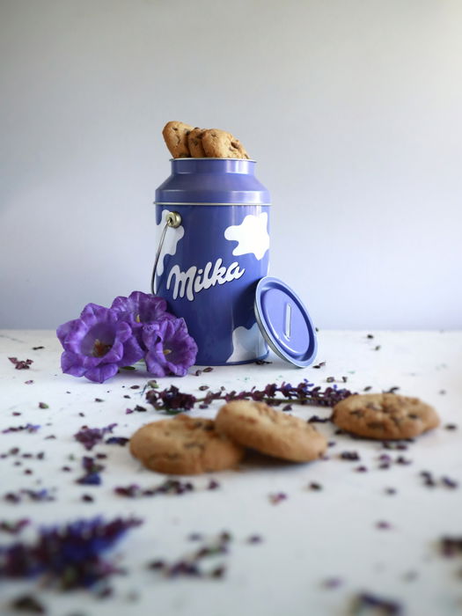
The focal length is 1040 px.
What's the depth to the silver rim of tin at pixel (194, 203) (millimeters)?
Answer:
838mm
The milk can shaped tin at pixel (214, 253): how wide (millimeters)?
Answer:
90mm
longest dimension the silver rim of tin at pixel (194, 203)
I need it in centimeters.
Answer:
9.7cm
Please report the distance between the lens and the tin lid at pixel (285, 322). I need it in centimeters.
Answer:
87.1cm
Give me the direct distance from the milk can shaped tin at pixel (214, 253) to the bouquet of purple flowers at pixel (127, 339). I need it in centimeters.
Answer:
10.0cm
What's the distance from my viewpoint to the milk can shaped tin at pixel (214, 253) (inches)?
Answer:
33.3in
